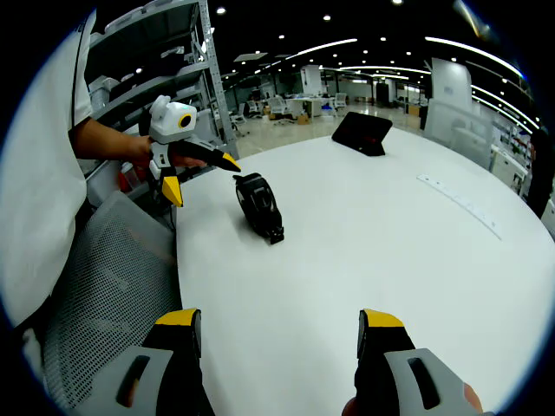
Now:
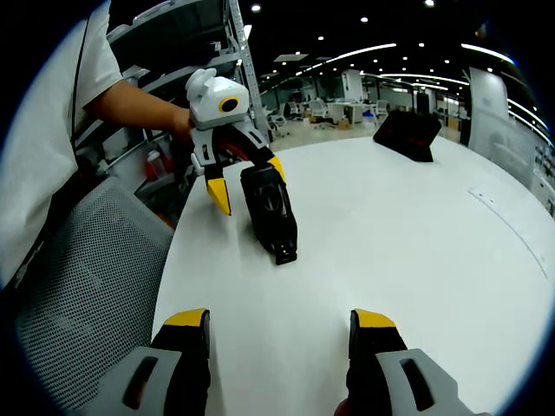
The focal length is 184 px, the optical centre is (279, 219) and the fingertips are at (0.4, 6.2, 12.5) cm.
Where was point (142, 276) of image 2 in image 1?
[161, 274]
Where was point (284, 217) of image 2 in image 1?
[272, 211]
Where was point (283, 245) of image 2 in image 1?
[273, 230]
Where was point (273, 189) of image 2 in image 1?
[264, 192]
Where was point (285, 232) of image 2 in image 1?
[275, 220]
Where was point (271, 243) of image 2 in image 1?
[266, 230]
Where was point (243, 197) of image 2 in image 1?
[235, 199]
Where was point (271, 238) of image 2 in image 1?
[266, 225]
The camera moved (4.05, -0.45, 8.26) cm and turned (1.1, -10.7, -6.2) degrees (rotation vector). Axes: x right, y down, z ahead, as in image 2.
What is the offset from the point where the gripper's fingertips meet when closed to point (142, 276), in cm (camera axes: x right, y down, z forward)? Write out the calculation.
In image 1: (161, 274)
Lens distortion: too large to triangulate
Depth by eye ≈ 20.3 cm
Right of the camera ≈ -19.8 cm
Down from the camera ≈ 8.1 cm
From the fingertips = (right, down, depth) - fingertips = (-19.8, 8.1, 20.3) - (0.4, 6.2, 12.5) = (-20.2, 1.9, 7.8) cm
Between the fingers? no
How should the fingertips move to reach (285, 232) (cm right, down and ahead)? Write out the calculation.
In image 1: (275, 220)
Lens distortion: small
Without the rotation = (275, 220) rotated by (-1.1, 10.7, 6.2) degrees = (309, 225)
Disparity in x = 309 - 285 = 24 px
Pixels from centre = 309 - 279 = 30 px
Depth = (focal length · move right - pixels from centre · move ahead) / disparity = (184 · 4.05 - 30 · 8.26) / 24 = (745.2 - 247.8) / 24 = 497.4 / 24 = 20.7 cm
Right of the camera = (x - centre x) · depth / focal length = (285 - 279) · 20.7 / 184 = 0.7 cm
Down from the camera = (y - centre y) · depth / focal length = (232 - 219) · 20.7 / 184 = 1.5 cm
From the fingertips = (right, down, depth) - fingertips = (0.7, 1.5, 20.7) - (0.4, 6.2, 12.5) = (0.3, -4.7, 8.2) cm
Between the fingers? no
